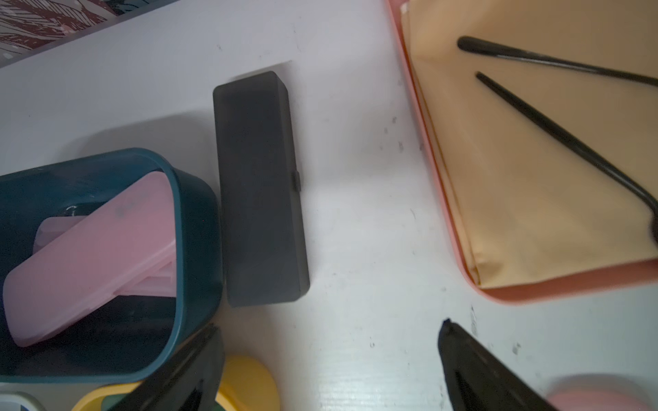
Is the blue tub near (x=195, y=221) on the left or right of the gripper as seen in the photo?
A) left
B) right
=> A)
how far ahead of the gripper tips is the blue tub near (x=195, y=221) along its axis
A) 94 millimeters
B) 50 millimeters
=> A)
